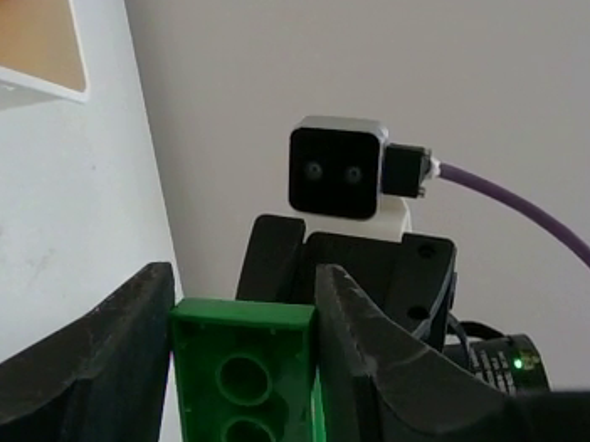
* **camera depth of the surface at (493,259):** 76.4 cm.
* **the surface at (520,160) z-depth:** 75.7 cm.
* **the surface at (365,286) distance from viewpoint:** 25.6 cm.
